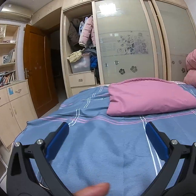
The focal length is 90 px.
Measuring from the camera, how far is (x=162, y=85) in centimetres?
46.2

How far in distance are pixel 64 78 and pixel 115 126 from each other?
1281 millimetres

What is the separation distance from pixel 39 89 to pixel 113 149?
200.5cm

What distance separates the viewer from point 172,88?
1.389ft

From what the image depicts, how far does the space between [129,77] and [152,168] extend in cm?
116.2

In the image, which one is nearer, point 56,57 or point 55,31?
point 55,31

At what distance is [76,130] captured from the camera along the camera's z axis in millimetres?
327

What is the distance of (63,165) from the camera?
7.40 inches

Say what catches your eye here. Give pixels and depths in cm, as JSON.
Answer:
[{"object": "brown door", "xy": [35, 67], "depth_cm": 157.3}]

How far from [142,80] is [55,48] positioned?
2.581 meters

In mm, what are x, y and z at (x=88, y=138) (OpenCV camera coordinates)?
(-31, 126, 272)

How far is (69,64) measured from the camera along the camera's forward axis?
1.430 m

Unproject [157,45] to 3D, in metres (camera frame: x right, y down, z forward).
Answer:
(0.800, -0.738, 0.938)

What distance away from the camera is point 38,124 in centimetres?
38.8

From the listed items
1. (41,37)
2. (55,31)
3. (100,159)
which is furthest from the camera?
(55,31)

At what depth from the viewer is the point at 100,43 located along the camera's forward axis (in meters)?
1.109

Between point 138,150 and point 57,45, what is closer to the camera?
point 138,150

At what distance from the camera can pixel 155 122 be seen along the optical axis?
0.304 m
